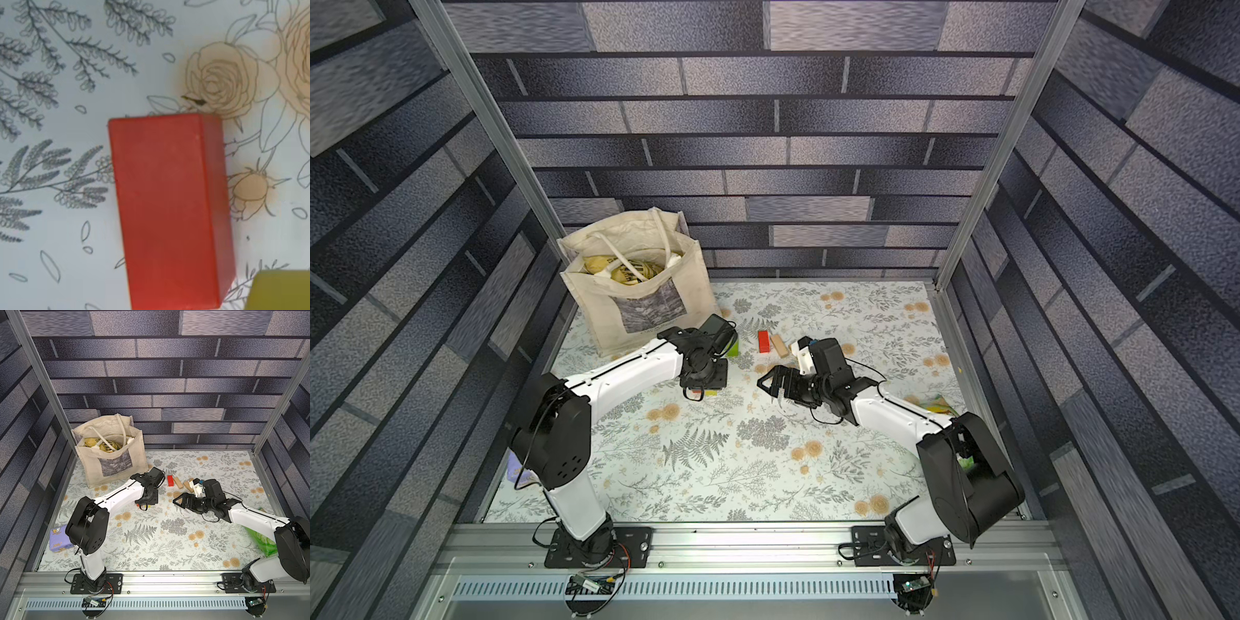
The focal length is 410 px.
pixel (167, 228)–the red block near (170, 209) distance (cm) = 0.6
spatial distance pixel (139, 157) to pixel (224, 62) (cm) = 4.7
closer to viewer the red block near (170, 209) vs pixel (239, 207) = red block near (170, 209)
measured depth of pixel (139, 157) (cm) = 13.7
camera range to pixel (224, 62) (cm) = 15.5
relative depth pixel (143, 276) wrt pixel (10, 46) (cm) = -4.3
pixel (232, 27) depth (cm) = 15.3
